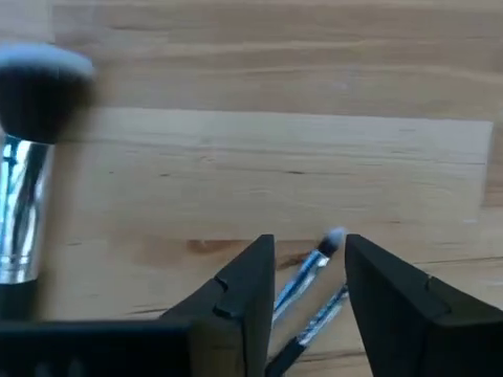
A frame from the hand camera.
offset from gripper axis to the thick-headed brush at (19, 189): 9.1 cm to the left / 2.0 cm up.
